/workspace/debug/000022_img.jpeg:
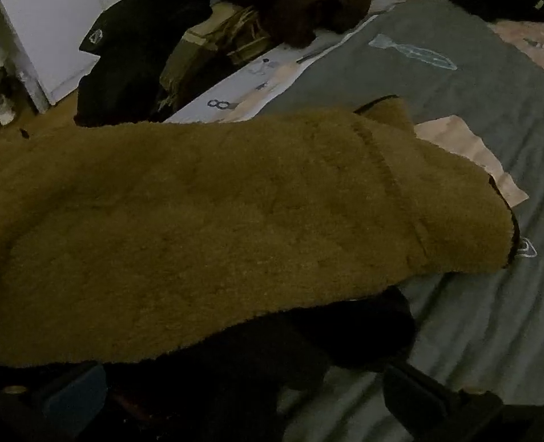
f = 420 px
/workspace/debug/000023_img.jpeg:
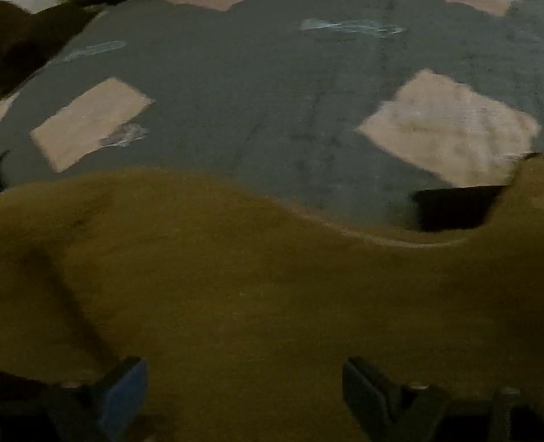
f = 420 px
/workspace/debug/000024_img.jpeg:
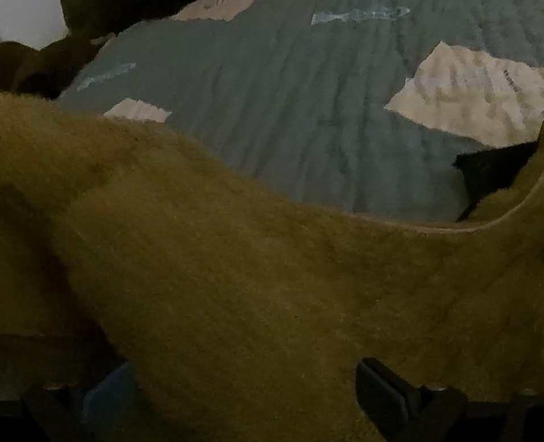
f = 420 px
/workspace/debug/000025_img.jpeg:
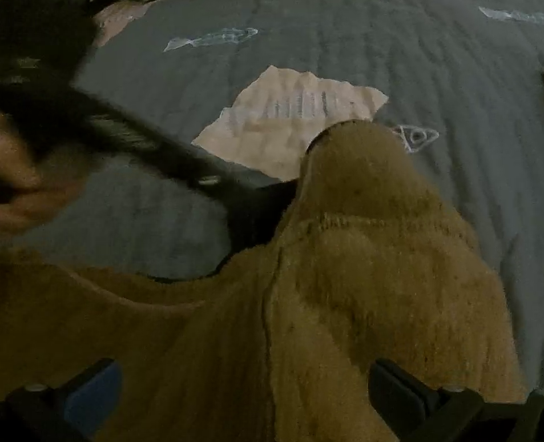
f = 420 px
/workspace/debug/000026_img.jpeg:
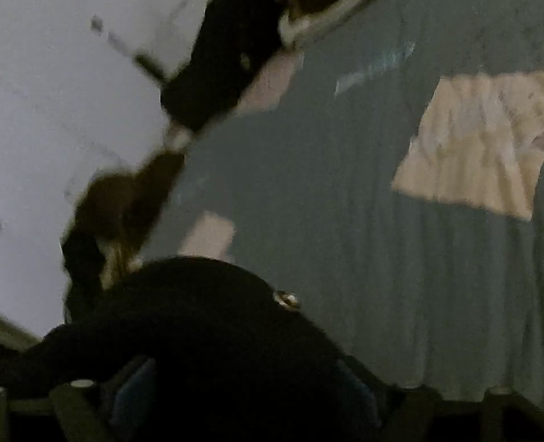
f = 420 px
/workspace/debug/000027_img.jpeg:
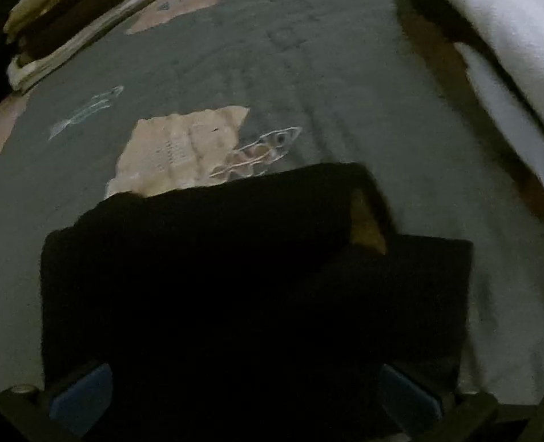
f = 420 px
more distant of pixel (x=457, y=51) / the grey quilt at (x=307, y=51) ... grey quilt at (x=307, y=51)
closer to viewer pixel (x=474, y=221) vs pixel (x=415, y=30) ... pixel (x=474, y=221)
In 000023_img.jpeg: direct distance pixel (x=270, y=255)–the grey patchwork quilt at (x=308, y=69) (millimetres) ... 375
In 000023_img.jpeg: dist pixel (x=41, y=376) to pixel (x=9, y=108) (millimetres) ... 747
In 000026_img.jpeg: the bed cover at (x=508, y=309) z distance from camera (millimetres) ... 278
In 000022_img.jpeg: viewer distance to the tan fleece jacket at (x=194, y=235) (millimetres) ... 259
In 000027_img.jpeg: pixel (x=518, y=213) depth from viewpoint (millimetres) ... 281
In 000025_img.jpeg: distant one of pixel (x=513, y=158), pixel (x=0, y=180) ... pixel (x=513, y=158)
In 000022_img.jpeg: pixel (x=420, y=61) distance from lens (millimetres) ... 680
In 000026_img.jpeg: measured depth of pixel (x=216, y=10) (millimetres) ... 1057
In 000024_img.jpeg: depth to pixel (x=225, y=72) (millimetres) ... 637
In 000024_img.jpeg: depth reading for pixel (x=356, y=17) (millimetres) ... 644
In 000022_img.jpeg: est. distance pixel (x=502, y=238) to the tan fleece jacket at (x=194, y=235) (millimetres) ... 263
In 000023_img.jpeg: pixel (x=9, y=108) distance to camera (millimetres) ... 744
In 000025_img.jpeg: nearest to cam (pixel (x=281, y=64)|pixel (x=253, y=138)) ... pixel (x=253, y=138)
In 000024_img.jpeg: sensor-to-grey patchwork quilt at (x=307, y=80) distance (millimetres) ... 542
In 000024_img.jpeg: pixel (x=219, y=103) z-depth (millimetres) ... 572
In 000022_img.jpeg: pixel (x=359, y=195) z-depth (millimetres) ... 330
